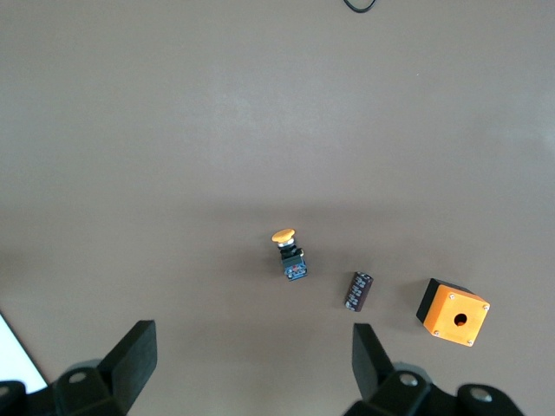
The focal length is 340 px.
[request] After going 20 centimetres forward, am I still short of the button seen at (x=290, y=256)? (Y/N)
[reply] Y
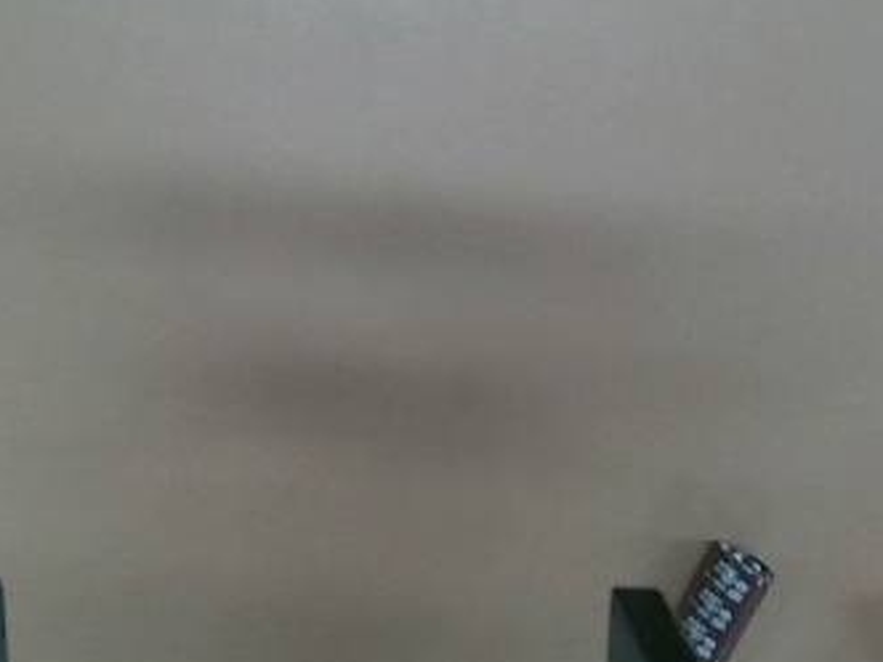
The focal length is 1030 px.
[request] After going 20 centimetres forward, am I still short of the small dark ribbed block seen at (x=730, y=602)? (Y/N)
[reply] Y
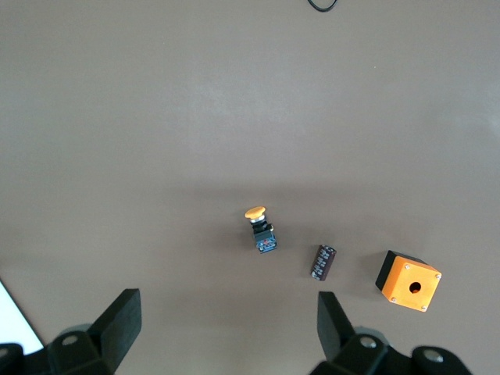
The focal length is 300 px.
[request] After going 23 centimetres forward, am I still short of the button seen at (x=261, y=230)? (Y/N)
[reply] Y
